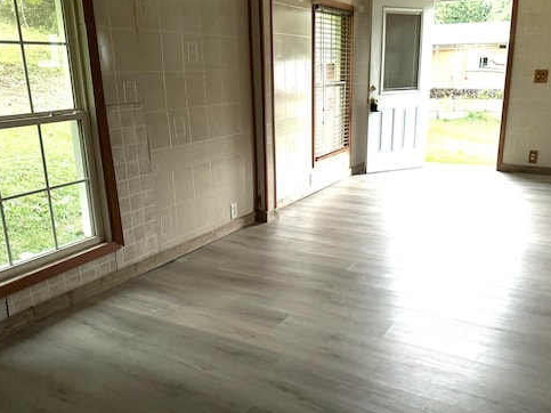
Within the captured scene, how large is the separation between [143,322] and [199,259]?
97cm

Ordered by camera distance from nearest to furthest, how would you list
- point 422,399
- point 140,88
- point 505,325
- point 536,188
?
point 422,399, point 505,325, point 140,88, point 536,188

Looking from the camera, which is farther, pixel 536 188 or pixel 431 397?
pixel 536 188

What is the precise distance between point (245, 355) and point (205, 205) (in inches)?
69.1

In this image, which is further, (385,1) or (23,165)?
(385,1)

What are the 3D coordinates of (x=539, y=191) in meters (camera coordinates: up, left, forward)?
(0.17, -2.90, 5.38)

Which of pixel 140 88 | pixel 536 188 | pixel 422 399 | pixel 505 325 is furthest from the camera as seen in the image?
pixel 536 188

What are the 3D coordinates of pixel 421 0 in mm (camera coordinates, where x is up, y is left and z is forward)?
(2574, -1828, 6208)

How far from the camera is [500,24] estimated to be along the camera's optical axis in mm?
9687

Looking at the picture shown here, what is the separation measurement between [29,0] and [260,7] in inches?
77.4

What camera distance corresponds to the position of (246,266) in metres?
3.52

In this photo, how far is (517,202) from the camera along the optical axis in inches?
196

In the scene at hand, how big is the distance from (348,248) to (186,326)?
1574 mm

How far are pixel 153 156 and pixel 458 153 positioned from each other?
6.41 meters

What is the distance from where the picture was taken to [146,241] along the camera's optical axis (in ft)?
11.3

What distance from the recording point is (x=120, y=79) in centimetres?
309

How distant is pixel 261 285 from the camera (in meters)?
3.19

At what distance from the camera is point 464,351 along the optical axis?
2.37 meters

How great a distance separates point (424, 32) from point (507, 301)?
176 inches

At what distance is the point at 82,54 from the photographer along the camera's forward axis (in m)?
2.90

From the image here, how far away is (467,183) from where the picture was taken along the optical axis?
5842 mm

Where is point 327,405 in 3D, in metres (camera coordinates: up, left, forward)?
(-0.82, -0.22, 2.02)

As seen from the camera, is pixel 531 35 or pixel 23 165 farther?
pixel 531 35
